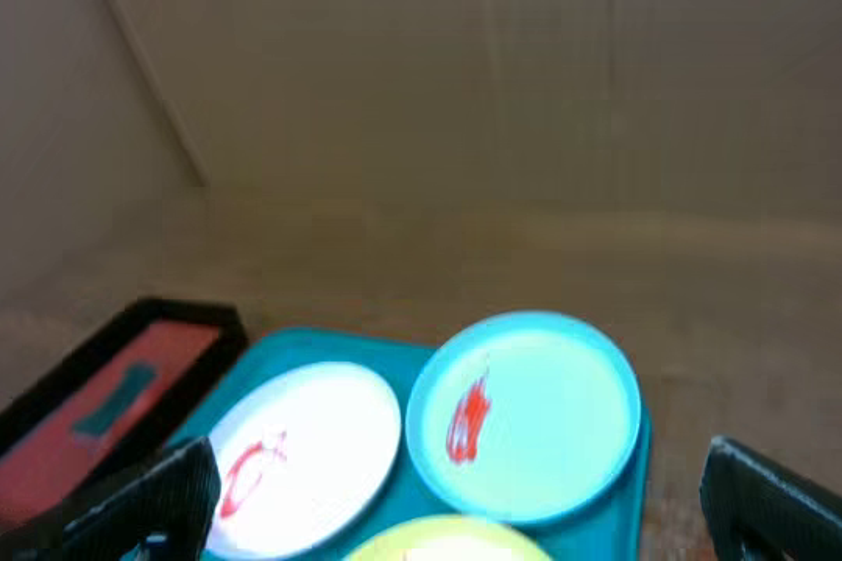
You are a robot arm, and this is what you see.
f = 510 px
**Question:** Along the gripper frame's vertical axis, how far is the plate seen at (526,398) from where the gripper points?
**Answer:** Down: 0.196 m

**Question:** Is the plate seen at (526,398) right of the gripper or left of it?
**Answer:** right

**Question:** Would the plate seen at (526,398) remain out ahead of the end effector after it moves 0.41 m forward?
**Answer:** Nope

